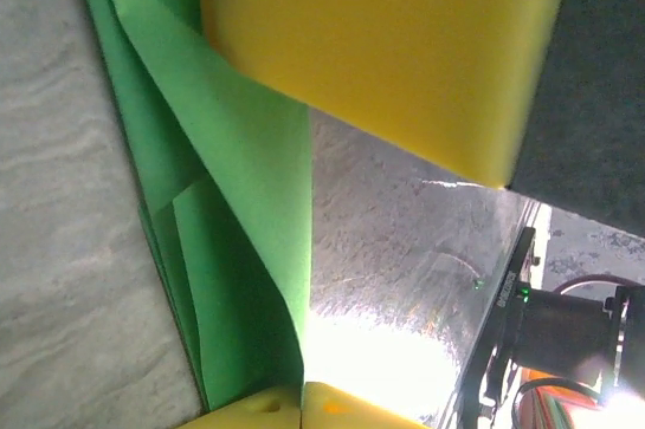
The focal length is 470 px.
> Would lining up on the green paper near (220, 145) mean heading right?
no
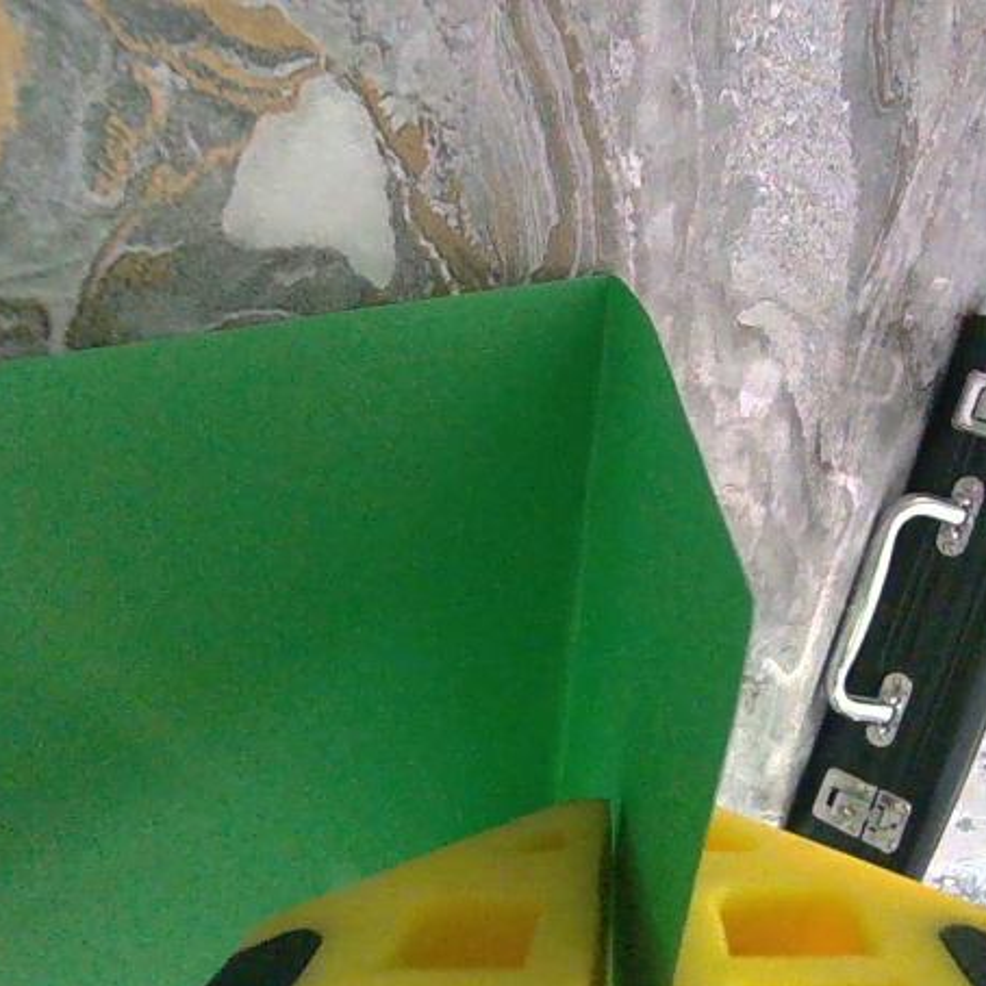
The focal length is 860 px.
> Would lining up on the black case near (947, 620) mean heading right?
yes
